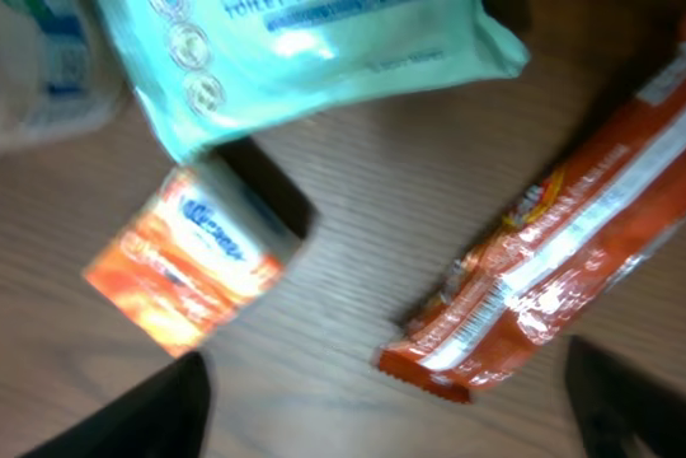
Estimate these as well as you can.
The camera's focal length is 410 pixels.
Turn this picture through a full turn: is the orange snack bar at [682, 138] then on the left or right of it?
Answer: right
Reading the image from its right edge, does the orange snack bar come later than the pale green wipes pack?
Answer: no
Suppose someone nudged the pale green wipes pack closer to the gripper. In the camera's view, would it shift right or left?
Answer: right
